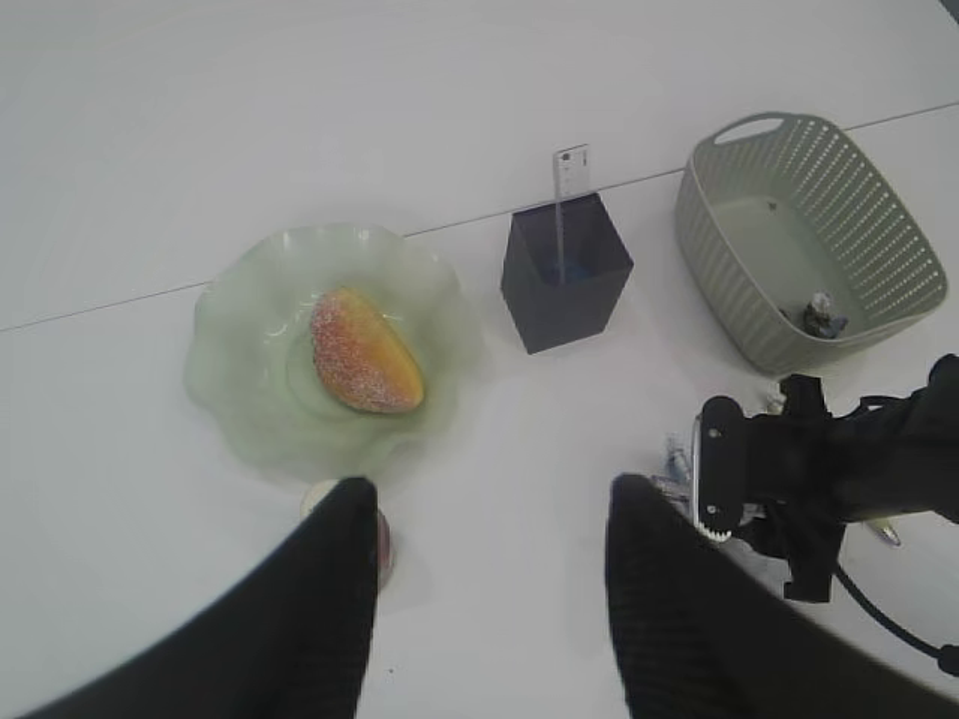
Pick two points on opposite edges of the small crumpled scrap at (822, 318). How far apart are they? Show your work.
True size ≈ 3.5 cm
Endpoints: (806, 305), (839, 331)
Size in pixels = √((839 - 806)² + (331 - 305)²) = 42 px
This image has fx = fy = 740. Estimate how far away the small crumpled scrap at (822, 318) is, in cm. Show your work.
Distance = focal length × true size / size in pixels = 740 × 3.5 / 42 = 61.7 cm
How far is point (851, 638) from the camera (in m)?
0.536
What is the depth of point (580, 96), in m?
0.767
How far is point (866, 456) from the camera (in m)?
0.389
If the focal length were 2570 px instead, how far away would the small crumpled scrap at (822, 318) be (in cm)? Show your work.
Distance = focal length × true size / size in pixels = 2570 × 3.5 / 42 = 214.2 cm
